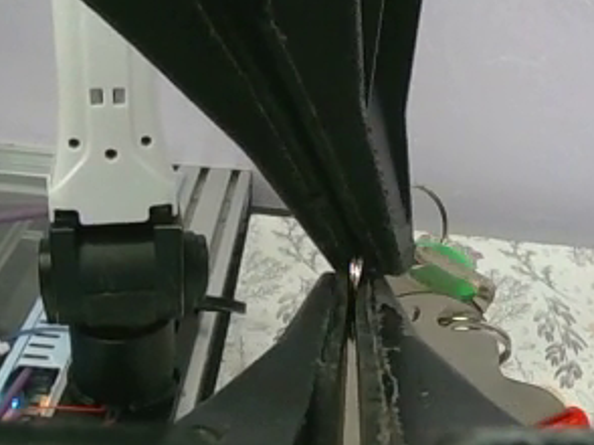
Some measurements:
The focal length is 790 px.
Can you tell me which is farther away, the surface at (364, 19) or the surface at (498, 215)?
I'd go with the surface at (498, 215).
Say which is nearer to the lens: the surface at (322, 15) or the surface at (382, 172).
The surface at (322, 15).
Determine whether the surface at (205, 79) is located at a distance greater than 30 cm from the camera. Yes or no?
No.
